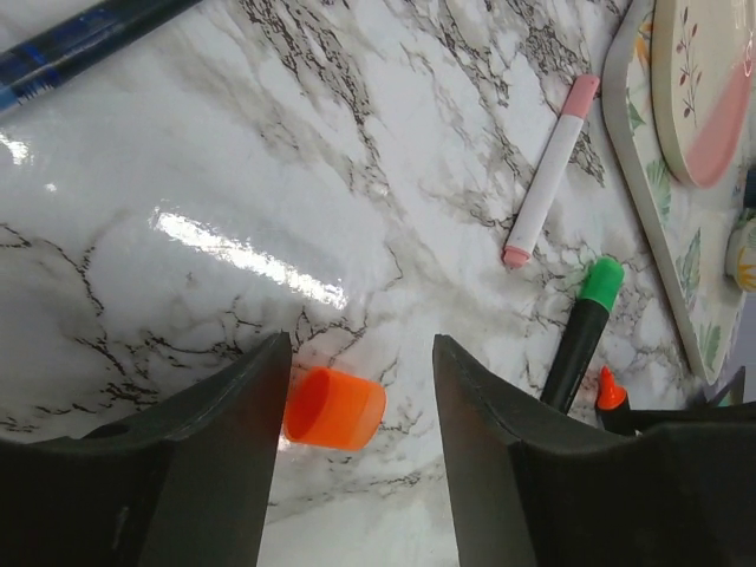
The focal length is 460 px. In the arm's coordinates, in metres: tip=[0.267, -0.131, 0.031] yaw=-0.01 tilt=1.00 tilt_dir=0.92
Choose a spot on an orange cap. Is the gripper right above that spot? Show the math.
Orange cap: pixel (334, 408)
Going straight down, the gripper lands at: (323, 336)
Error right in the image: about -0.006 m (measured in the arm's xy plane; from this camera angle, the point appears right of the landing spot)
Error up in the image: about -0.021 m
Image right, in the arm's axes = (cos(yaw), sin(yaw)) = (cos(-0.01), sin(-0.01)) = (1.000, -0.010)
Image up, in the arm's axes = (-sin(yaw), cos(yaw)) = (0.010, 1.000)
Move = error right * image right + error up * image up = -0.006 * (1.000, -0.010) + (-0.021) * (0.010, 1.000) = (-0.006, -0.021) m
Target = tip + move = (0.267, -0.131) + (-0.006, -0.021) = (0.261, -0.152) m
Length of the move = sqrt((-0.006)^2 + (-0.021)^2) = 0.022 m
Lined up (within 0.02 m)? 0.022 >= 0.02, so no
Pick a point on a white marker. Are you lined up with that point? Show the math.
White marker: pixel (521, 245)
Going straight down, the gripper lands at: (323, 336)
Error right in the image: about 0.112 m
Error up in the image: about 0.029 m
Image right, in the arm's axes = (cos(yaw), sin(yaw)) = (cos(-0.01), sin(-0.01)) = (1.000, -0.010)
Image up, in the arm's axes = (-sin(yaw), cos(yaw)) = (0.010, 1.000)
Move = error right * image right + error up * image up = 0.112 * (1.000, -0.010) + 0.029 * (0.010, 1.000) = (0.112, 0.028) m
Target = tip + move = (0.267, -0.131) + (0.112, 0.028) = (0.379, -0.103) m
Length of the move = sqrt(0.112^2 + 0.028^2) = 0.115 m
Lined up (within 0.02 m)? 0.115 >= 0.02, so no
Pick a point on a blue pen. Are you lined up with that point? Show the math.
Blue pen: pixel (45, 62)
Going straight down, the gripper lands at: (323, 336)
Error right in the image: about -0.076 m
Error up in the image: about 0.074 m
Image right, in the arm's axes = (cos(yaw), sin(yaw)) = (cos(-0.01), sin(-0.01)) = (1.000, -0.010)
Image up, in the arm's axes = (-sin(yaw), cos(yaw)) = (0.010, 1.000)
Move = error right * image right + error up * image up = -0.076 * (1.000, -0.010) + 0.074 * (0.010, 1.000) = (-0.075, 0.075) m
Target = tip + move = (0.267, -0.131) + (-0.075, 0.075) = (0.192, -0.056) m
Length of the move = sqrt((-0.075)^2 + 0.075^2) = 0.106 m
Lined up (within 0.02 m)? 0.106 >= 0.02, so no
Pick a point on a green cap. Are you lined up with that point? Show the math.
Green cap: pixel (603, 286)
Going straight down, the gripper lands at: (323, 336)
Error right in the image: about 0.206 m
Error up in the image: about 0.000 m
Image right, in the arm's axes = (cos(yaw), sin(yaw)) = (cos(-0.01), sin(-0.01)) = (1.000, -0.010)
Image up, in the arm's axes = (-sin(yaw), cos(yaw)) = (0.010, 1.000)
Move = error right * image right + error up * image up = 0.206 * (1.000, -0.010) + 0.000 * (0.010, 1.000) = (0.206, -0.002) m
Target = tip + move = (0.267, -0.131) + (0.206, -0.002) = (0.473, -0.133) m
Length of the move = sqrt(0.206^2 + (-0.002)^2) = 0.206 m
Lined up (within 0.02 m)? 0.206 >= 0.02, so no
